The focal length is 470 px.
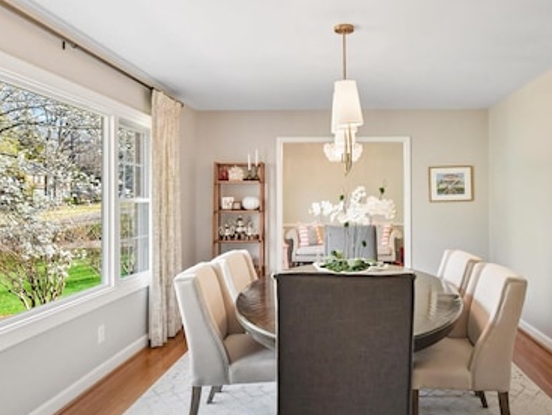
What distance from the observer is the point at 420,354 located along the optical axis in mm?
2374

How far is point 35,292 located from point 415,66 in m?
3.14

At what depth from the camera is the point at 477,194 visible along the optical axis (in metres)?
5.20

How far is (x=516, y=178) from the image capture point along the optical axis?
4391 mm

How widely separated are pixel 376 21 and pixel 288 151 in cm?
643

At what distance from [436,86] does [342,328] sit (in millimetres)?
3421

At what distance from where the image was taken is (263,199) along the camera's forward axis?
5509mm

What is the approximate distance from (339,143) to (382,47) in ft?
2.49

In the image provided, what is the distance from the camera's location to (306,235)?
823 centimetres

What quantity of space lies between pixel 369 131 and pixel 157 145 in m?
2.38

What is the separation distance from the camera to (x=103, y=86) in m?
3.73

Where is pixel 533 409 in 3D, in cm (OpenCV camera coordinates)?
(157, 124, 263)

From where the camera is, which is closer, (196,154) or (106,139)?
(106,139)

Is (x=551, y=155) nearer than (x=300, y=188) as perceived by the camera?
Yes

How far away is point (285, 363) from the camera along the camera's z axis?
156cm

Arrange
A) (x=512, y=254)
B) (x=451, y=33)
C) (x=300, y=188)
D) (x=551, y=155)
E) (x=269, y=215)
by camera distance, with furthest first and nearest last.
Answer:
(x=300, y=188) → (x=269, y=215) → (x=512, y=254) → (x=551, y=155) → (x=451, y=33)

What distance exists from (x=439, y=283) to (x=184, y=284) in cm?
164

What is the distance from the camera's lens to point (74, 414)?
303 centimetres

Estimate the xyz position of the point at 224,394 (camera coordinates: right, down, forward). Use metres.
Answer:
(-0.32, 1.25, 3.17)

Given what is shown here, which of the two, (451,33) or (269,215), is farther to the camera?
(269,215)

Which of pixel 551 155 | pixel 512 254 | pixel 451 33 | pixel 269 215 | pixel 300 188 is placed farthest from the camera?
pixel 300 188

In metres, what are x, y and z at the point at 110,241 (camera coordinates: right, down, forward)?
(-1.26, 0.27, 3.87)

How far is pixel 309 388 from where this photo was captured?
5.13 ft
